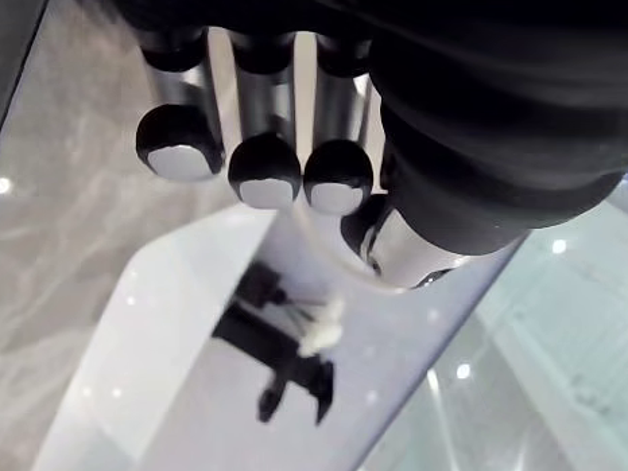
- deeper object, the spot at 28,364 vs the spot at 26,62: spot at 28,364
- deeper object, the spot at 30,230 vs the spot at 452,201: spot at 30,230
- deeper object, the spot at 445,195 vs the spot at 34,385: spot at 34,385
